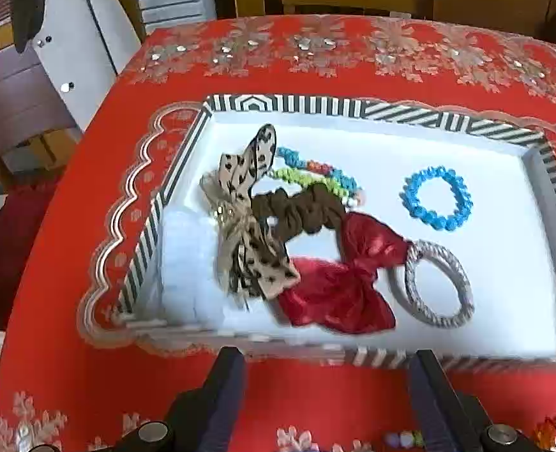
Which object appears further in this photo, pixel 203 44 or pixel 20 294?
pixel 203 44

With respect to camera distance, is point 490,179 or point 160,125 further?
point 160,125

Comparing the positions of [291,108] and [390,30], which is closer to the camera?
[291,108]

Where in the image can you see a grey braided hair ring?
[438,292]

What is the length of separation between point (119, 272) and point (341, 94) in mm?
287

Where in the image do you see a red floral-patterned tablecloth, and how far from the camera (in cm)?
(458, 58), 46.4 cm

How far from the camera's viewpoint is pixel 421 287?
26.1cm

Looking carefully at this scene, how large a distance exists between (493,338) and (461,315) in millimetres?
28

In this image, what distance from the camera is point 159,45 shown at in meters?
0.53

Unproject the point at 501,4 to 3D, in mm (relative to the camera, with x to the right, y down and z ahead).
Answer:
(527, -573, 750)

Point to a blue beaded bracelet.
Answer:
(436, 200)

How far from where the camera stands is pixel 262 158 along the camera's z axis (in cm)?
29.8

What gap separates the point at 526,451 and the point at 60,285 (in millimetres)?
327

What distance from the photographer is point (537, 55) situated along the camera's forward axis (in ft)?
1.61

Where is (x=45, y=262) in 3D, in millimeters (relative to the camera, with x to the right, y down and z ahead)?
(-208, 26, 305)

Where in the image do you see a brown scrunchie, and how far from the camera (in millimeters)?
(301, 212), 290 millimeters

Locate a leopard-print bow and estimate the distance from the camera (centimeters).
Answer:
[246, 225], 26.8 centimeters

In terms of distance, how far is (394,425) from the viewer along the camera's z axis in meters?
0.21

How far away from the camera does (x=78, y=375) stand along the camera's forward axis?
0.797ft

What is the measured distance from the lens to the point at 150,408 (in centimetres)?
22.7

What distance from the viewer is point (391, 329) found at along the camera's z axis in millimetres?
223

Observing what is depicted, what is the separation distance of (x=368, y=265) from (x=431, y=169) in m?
0.12

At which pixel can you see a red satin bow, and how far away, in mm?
(342,281), 248 mm
